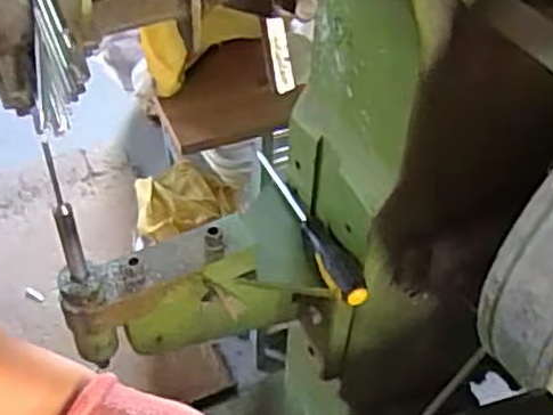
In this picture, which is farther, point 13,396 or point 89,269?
point 89,269

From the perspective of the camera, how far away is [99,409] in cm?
38.5

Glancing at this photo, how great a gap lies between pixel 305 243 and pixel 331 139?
114mm

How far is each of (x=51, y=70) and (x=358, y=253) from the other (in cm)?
42.8

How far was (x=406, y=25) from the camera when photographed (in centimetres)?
53.8

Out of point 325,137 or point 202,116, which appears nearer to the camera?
point 325,137

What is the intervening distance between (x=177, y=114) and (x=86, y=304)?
1.316 ft

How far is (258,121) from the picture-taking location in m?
0.973

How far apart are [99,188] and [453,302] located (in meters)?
1.279

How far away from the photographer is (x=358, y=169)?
2.197 feet

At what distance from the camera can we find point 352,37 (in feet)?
2.007

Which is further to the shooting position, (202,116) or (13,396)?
(202,116)

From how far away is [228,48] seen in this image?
1.038 meters

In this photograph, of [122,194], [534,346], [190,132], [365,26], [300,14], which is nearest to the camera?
[300,14]

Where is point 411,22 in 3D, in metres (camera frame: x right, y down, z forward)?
(0.096, -0.133, 0.529)

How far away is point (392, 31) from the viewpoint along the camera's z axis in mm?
560

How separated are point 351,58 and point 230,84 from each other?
42.5 cm

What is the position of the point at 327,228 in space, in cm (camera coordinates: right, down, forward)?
(5.1, 2.1, 73.7)

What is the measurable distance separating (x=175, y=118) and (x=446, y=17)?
52.0cm

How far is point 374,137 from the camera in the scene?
642 mm

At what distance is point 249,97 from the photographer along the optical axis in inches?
39.81

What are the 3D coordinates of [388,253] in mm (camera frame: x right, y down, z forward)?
(109, 45, 721)

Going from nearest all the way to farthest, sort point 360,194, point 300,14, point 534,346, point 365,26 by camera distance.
point 300,14
point 534,346
point 365,26
point 360,194
